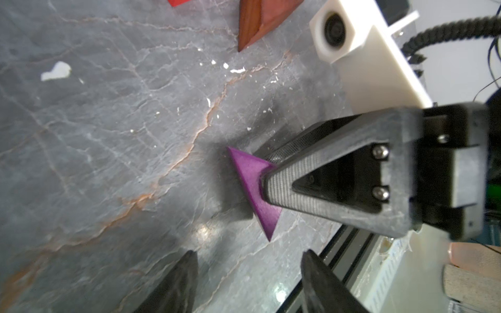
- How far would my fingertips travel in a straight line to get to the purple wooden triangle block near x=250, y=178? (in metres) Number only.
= 0.040
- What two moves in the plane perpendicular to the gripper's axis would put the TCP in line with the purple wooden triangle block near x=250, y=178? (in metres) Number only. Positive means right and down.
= (0.001, -0.036)
